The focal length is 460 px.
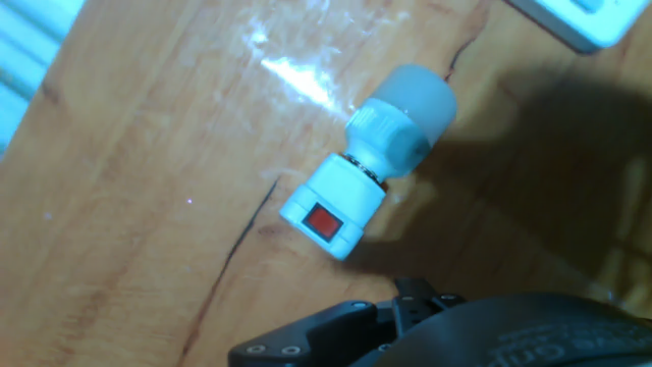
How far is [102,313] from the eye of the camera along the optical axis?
1.098 ft

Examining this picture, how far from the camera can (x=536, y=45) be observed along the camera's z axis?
29.2cm

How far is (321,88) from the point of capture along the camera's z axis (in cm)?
30.2

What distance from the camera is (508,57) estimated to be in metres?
0.294

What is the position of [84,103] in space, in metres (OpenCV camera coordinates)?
(-0.166, -0.055, 0.310)

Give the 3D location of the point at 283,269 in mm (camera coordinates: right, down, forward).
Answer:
(-34, 59, 324)

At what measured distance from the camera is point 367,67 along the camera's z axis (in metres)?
0.299

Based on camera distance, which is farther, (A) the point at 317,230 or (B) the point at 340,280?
(B) the point at 340,280

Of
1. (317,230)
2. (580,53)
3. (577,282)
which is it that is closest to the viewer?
(317,230)

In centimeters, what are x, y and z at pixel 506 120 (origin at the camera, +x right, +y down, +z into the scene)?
(11.3, -4.2, 30.1)

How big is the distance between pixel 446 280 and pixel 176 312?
7.61 inches

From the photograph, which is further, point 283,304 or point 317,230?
point 283,304

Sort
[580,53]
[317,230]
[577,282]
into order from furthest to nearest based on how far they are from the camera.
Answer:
1. [577,282]
2. [580,53]
3. [317,230]

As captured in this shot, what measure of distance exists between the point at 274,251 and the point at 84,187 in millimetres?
138

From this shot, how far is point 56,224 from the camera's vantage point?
0.325 meters

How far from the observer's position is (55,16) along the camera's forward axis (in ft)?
0.994

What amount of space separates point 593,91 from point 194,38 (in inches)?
10.18

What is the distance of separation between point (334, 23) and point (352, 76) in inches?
1.38

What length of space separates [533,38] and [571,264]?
15.3 centimetres

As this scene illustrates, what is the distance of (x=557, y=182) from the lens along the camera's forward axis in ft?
1.004

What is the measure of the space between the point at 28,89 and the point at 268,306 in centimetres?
22.0

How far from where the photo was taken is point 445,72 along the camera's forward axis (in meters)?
0.297

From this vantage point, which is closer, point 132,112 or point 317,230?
point 317,230
